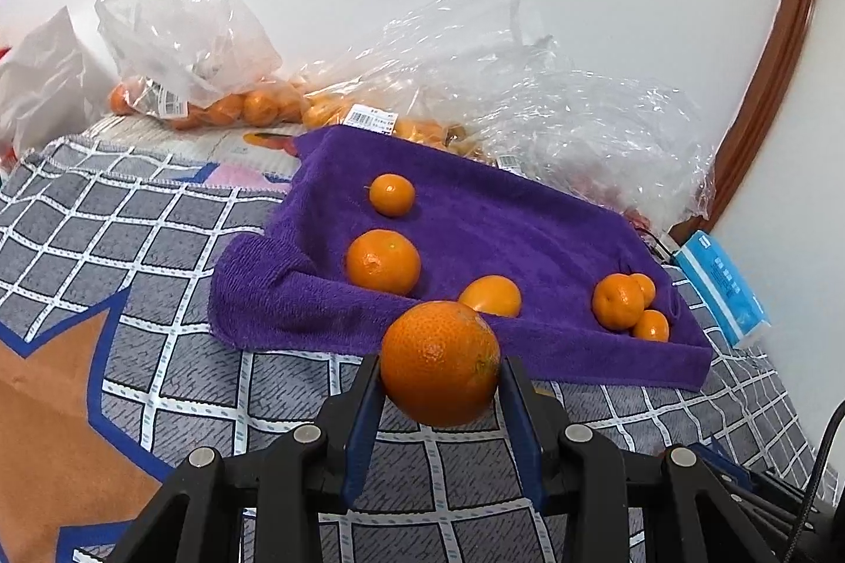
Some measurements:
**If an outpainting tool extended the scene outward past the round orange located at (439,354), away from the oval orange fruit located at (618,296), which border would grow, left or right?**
Left.

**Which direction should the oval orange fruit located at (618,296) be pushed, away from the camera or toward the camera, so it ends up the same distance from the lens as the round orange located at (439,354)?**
Toward the camera.

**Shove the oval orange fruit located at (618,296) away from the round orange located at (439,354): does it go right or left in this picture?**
Right.

